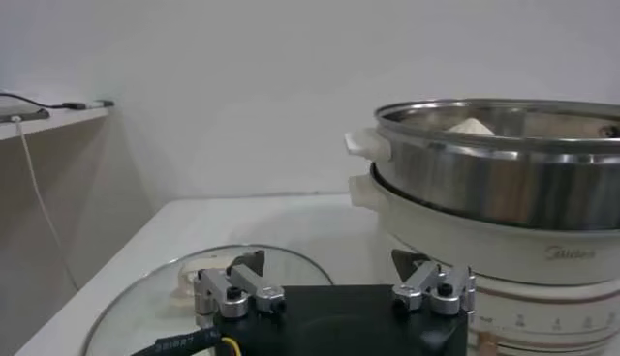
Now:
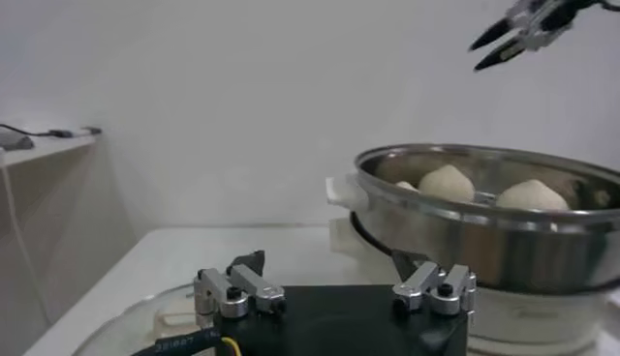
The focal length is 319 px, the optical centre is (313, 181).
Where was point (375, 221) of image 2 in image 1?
[398, 169]
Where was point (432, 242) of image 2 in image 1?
[459, 184]
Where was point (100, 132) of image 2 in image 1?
[113, 104]
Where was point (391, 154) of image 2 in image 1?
[412, 110]
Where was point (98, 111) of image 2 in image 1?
[110, 83]
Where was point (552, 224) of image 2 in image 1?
[590, 156]
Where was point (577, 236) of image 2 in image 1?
[616, 167]
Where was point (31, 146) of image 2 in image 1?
[47, 116]
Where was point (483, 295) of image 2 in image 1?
[513, 236]
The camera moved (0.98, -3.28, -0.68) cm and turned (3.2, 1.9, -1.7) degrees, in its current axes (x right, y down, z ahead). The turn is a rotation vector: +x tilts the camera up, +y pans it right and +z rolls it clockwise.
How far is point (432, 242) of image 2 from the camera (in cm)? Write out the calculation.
Match in image 1: (459, 184)
Lens distortion: small
Without the rotation = (459, 184) rotated by (-3.2, -1.9, 1.7) degrees = (446, 206)
Shift in y = 206 - 242 = -36 px
Pixels from centre = 206 - 181 = 25 px
Depth = (focal length · move down - pixels from centre · move ahead) / shift = (319 · (-3.28) - 25 · (-0.68)) / (-36) = (-1046.32 - (-17)) / (-36) = -1029.32 / (-36) = 28.6 cm
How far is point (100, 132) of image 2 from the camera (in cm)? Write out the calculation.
Match in image 1: (113, 104)
Lens distortion: small
Without the rotation = (113, 104) rotated by (-3.2, -1.9, 1.7) degrees = (103, 115)
Shift in y = 115 - 132 = -17 px
Pixels from centre = 115 - 181 = -66 px
Depth = (focal length · move down - pixels from centre · move ahead) / shift = (319 · (-3.28) - (-66) · (-0.68)) / (-17) = (-1046.32 - 44.88) / (-17) = -1091.2 / (-17) = 64.2 cm
